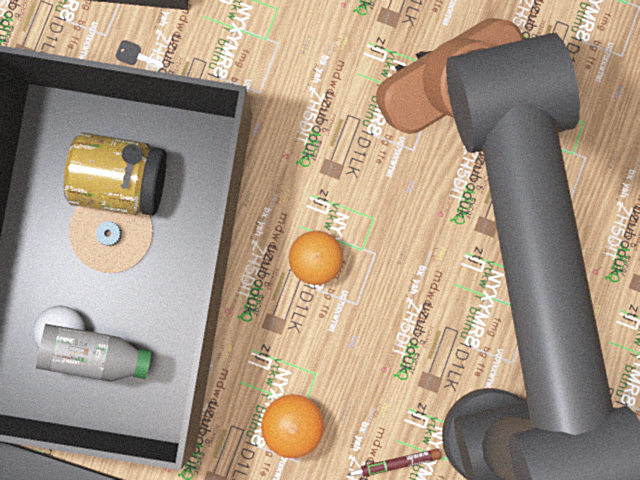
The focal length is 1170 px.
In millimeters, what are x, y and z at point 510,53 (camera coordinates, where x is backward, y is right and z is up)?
(-933, 152, 149)

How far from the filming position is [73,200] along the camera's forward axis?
1251 millimetres

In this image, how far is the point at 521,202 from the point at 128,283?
552mm

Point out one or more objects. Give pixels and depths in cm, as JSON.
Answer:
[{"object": "key", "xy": [133, 54], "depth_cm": 132.4}]

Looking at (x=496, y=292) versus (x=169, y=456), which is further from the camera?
(x=496, y=292)

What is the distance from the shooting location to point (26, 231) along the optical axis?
1308mm

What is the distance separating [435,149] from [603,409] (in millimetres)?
531

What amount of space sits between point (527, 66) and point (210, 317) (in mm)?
438

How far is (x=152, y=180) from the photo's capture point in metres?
1.235

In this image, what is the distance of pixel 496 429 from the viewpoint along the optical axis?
3.672 feet

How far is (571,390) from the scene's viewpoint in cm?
85.2

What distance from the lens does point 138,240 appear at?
4.283ft

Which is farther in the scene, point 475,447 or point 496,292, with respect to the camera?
point 496,292

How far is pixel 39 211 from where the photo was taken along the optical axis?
4.296ft

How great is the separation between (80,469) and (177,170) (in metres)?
0.347

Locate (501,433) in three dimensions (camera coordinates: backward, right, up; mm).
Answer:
(-1080, 167, -179)

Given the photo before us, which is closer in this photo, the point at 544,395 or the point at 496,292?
the point at 544,395

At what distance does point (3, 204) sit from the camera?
1295 millimetres
